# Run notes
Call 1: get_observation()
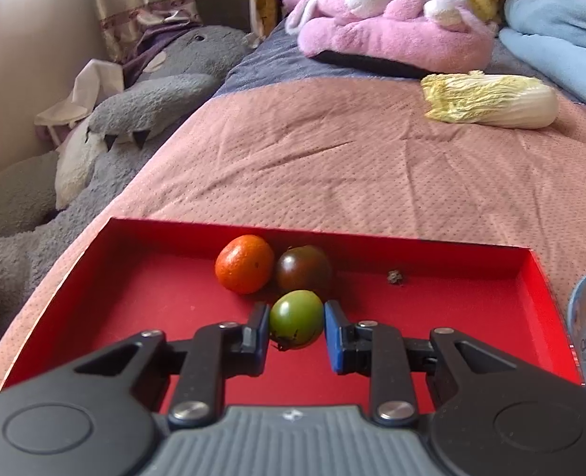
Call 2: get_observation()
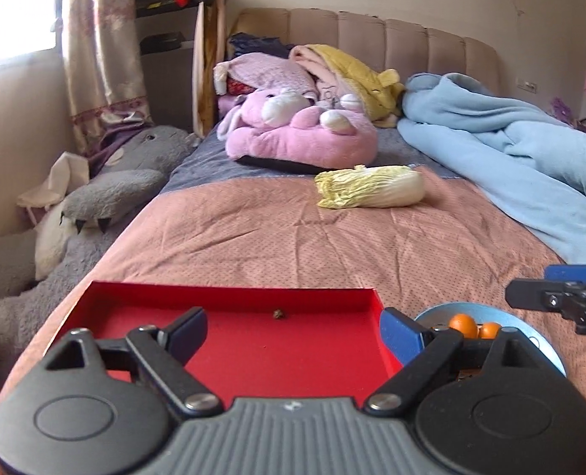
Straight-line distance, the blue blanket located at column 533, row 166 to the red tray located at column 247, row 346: 69.6 centimeters.
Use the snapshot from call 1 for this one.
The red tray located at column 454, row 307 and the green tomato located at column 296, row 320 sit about 14.2 centimeters from each other.
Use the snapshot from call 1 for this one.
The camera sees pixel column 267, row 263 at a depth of 22.3 centimeters.
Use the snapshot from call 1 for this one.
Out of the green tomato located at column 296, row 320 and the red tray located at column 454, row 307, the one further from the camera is the red tray.
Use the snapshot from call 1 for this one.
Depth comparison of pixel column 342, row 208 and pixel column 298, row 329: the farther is pixel column 342, row 208.
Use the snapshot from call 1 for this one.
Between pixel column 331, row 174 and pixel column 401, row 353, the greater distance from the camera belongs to pixel column 331, row 174.
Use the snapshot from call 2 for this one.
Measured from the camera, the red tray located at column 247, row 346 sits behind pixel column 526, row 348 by 22.5 centimeters.
